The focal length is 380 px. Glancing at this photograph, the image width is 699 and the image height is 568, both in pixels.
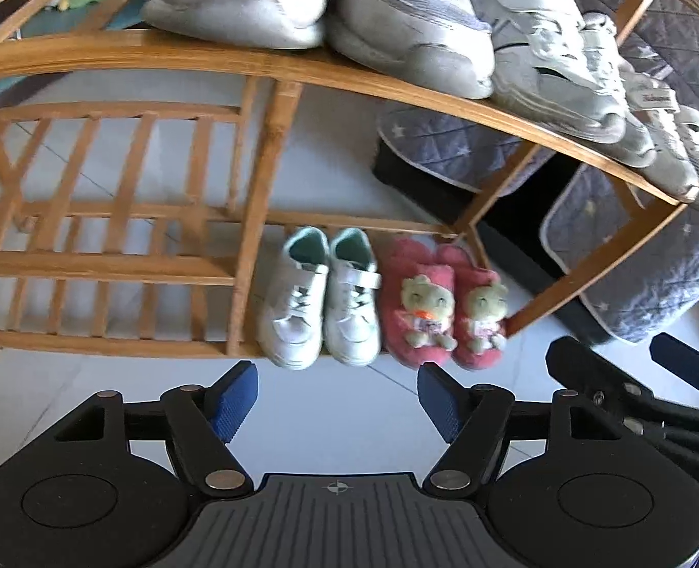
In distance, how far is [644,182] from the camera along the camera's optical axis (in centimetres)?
24.6

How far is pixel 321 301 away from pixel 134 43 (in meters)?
0.377

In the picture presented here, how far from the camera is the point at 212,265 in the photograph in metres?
0.288

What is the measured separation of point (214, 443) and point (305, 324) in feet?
1.251

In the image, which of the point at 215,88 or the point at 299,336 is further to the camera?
the point at 215,88

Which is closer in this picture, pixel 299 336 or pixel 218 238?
pixel 299 336

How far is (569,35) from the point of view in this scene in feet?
0.518

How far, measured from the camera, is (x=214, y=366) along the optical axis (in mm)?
458

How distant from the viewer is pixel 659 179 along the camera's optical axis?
20.9 cm

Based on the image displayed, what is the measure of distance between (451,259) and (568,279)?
0.195 m

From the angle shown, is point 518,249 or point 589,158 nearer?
point 589,158

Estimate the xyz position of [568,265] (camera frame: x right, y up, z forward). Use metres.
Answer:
(0.394, 0.033, 0.612)

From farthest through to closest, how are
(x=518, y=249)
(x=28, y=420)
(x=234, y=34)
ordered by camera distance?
(x=518, y=249) → (x=28, y=420) → (x=234, y=34)

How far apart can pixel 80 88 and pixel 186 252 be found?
765 mm

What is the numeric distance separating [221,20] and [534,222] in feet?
2.087

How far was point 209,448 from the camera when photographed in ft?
0.224

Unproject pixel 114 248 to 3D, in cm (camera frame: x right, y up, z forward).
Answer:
(-18.9, 2.8, 26.9)

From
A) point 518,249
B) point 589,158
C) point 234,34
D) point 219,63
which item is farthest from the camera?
point 518,249

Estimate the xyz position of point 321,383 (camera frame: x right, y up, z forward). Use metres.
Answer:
(-0.037, -0.135, 0.507)

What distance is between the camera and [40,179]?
50.3cm

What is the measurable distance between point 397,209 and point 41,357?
653 mm

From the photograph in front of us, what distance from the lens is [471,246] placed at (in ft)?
2.087

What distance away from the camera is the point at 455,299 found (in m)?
0.516
